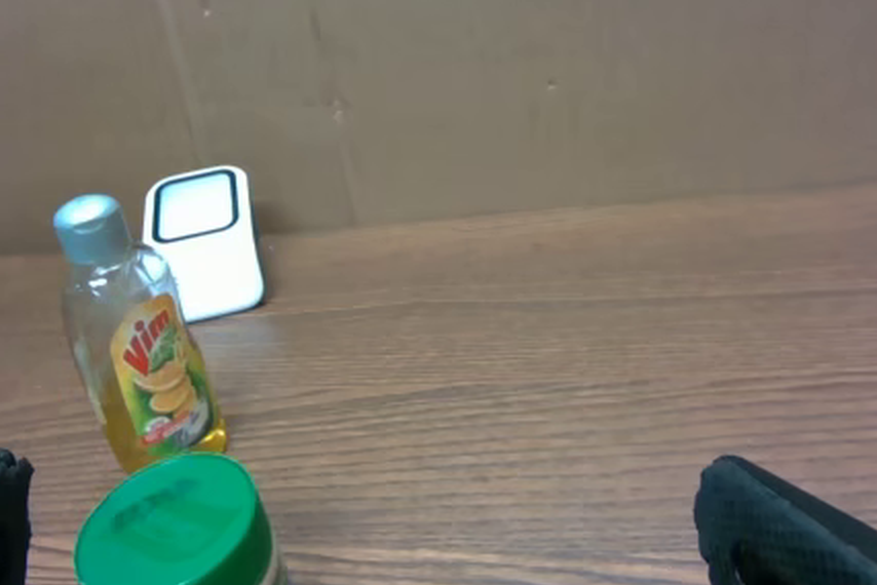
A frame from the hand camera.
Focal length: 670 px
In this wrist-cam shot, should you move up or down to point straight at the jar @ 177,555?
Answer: Down.
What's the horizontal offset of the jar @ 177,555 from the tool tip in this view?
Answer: Left 0.069 m.
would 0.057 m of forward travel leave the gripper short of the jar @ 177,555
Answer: Yes.
